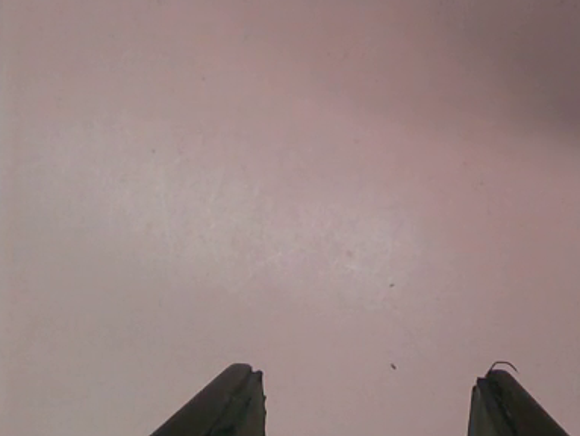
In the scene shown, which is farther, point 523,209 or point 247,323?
point 247,323

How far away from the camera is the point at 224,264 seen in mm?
167

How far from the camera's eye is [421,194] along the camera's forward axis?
0.470 ft

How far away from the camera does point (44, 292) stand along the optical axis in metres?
0.19

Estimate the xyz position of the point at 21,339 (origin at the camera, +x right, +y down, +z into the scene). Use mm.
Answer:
(-83, 38, 199)

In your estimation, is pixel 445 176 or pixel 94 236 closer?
pixel 445 176

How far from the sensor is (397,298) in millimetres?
157

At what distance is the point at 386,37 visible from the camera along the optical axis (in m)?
0.13

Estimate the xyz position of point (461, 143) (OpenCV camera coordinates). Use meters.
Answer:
(0.040, -0.018, 0.135)

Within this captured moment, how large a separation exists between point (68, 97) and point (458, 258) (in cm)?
10.8

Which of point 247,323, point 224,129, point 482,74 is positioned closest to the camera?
point 482,74

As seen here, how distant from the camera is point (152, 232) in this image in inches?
6.66

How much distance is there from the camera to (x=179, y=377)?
0.619ft

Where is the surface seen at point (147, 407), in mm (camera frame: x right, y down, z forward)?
(-44, 60, 198)

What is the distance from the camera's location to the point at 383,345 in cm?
16.4

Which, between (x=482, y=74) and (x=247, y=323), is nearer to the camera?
(x=482, y=74)

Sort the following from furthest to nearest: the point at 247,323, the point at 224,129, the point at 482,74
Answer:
1. the point at 247,323
2. the point at 224,129
3. the point at 482,74

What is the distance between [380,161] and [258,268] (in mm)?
47

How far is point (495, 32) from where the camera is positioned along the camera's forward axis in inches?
4.86

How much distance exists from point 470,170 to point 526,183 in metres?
0.01

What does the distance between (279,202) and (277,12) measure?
0.155 ft

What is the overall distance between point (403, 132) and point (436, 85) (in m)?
0.01

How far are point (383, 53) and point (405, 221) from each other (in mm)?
42
